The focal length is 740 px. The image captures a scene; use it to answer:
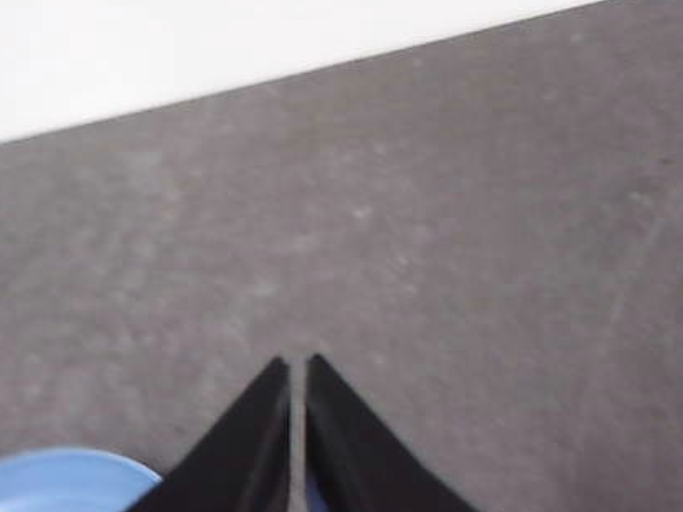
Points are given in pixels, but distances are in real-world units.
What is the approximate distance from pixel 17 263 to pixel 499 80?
15.89 inches

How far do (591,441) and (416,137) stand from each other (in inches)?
11.57

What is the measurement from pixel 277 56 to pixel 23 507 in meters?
0.484

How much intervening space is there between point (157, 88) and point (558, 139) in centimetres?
40.3

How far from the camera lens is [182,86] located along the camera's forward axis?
0.724 meters

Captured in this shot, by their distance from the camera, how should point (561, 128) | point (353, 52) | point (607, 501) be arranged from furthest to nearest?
point (353, 52) > point (561, 128) > point (607, 501)

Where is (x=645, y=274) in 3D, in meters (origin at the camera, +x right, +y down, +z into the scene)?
(0.154, 0.009, 0.392)

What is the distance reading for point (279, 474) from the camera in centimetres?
10.5

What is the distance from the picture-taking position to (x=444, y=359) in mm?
376

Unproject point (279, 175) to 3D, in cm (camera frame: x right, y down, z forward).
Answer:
(-4.7, -6.1, 56.1)

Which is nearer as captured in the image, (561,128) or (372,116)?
(561,128)

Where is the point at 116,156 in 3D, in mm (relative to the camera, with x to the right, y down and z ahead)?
(-205, -91, 663)

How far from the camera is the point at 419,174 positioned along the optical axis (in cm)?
51.8

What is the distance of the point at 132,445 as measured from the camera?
37.7 cm

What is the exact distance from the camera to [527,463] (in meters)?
0.321

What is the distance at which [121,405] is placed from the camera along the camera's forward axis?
1.312ft

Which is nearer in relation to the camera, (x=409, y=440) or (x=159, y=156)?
(x=409, y=440)

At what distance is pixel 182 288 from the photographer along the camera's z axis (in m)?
0.473

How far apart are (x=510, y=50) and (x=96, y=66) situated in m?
0.393

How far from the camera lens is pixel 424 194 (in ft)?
1.632

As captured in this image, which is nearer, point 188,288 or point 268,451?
point 268,451

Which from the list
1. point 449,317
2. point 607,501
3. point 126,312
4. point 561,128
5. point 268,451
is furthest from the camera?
point 561,128

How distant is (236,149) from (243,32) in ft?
0.474
